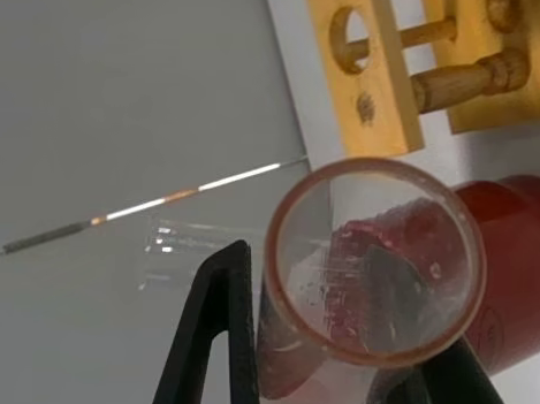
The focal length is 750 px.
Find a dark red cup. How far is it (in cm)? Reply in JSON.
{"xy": [535, 260], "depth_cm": 27.9}
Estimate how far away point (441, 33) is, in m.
0.307
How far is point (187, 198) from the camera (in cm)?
45.0
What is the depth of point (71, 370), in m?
0.431
